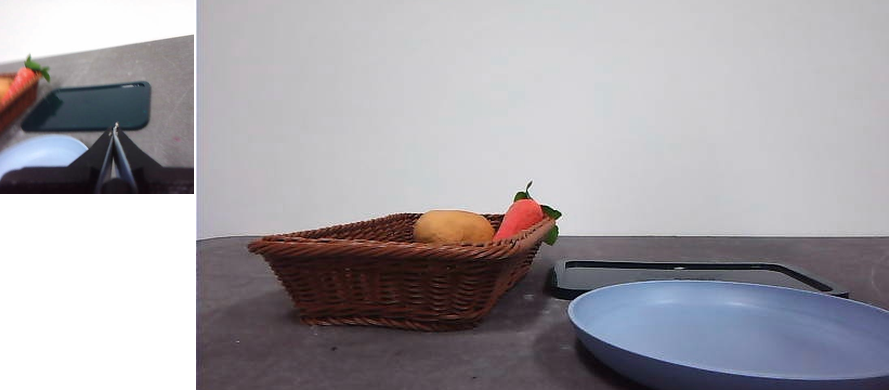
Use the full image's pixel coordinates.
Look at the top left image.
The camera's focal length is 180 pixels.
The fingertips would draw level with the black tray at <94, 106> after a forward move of 25.6 cm.
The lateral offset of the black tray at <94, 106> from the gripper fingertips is 4.1 cm to the left.
